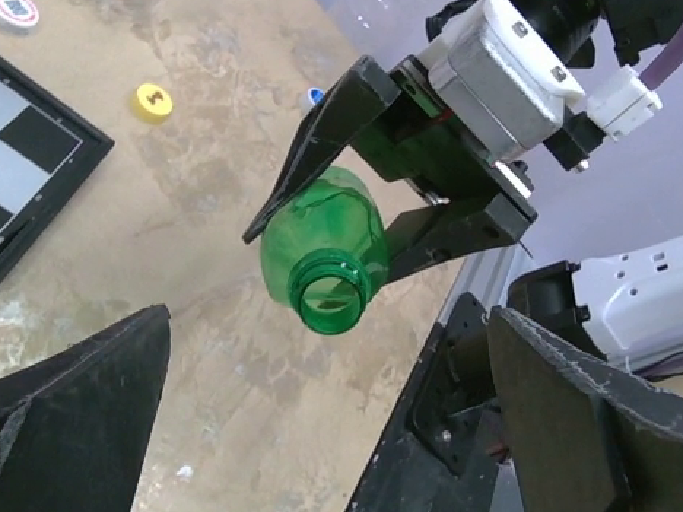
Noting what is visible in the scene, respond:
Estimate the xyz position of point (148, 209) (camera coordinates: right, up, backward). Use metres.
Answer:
(-0.134, 0.033, -0.396)

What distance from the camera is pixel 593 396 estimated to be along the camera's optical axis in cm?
8.8

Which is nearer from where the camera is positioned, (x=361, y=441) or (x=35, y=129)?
(x=35, y=129)

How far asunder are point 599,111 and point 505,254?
58.2cm

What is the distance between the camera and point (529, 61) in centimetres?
17.5

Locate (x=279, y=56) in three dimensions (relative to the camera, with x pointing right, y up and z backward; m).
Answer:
(-0.065, 0.210, -0.589)

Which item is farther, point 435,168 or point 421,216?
point 421,216

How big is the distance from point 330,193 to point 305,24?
0.47 m

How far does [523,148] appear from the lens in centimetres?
18.4

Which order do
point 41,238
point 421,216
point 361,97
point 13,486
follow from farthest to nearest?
1. point 41,238
2. point 421,216
3. point 361,97
4. point 13,486

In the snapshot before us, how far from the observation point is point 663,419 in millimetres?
77

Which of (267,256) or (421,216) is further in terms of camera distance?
(421,216)

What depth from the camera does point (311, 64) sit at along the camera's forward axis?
62.1 cm

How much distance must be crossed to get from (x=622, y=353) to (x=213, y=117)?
38.5cm

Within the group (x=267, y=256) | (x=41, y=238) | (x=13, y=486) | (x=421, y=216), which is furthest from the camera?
(x=41, y=238)

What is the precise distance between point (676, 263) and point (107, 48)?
45.6cm

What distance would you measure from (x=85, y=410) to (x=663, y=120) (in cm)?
70.4

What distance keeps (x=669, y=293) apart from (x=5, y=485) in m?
0.43

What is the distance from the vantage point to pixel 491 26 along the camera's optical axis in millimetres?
175

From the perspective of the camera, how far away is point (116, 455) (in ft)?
0.39

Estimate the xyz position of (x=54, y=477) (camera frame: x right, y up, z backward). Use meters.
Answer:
(-0.046, -0.036, -0.094)

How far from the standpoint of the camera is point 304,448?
402 millimetres

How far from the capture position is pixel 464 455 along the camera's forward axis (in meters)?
0.50
